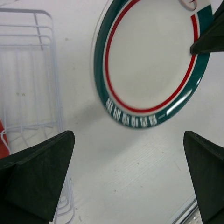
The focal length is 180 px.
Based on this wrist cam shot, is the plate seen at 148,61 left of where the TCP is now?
nope
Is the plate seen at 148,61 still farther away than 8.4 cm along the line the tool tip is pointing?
yep
